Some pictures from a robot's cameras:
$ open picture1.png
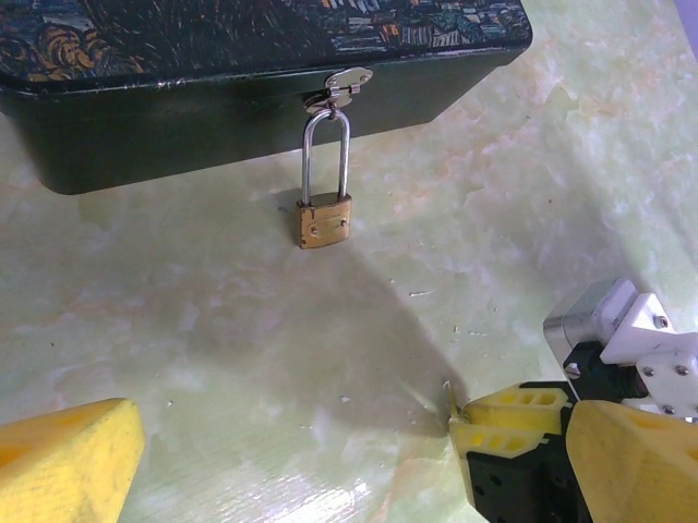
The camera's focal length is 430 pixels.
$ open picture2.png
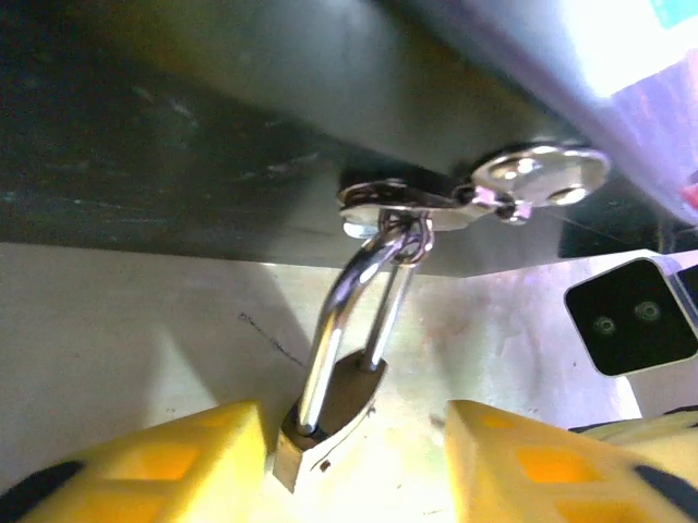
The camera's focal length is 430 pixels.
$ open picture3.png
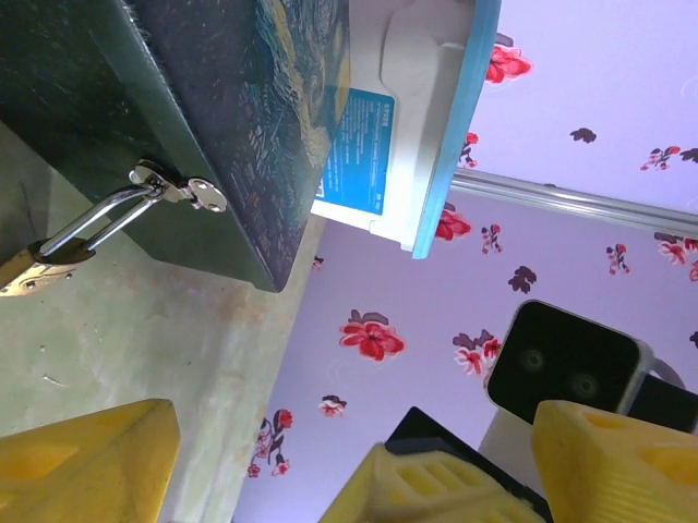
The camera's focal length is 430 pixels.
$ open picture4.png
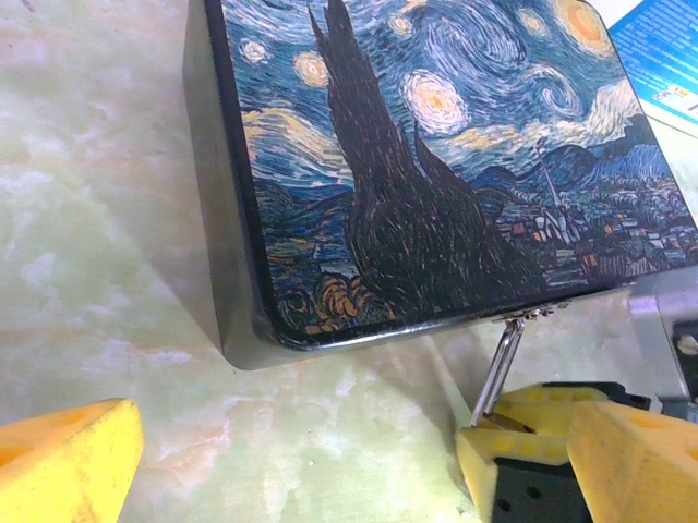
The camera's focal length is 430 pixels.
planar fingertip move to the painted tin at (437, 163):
Right: 3 cm / up: 2 cm.
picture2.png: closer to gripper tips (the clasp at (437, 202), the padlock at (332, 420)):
The padlock.
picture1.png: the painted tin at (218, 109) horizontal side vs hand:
Left.
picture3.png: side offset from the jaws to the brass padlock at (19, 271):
Left: 12 cm.
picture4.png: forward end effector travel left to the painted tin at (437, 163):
10 cm.
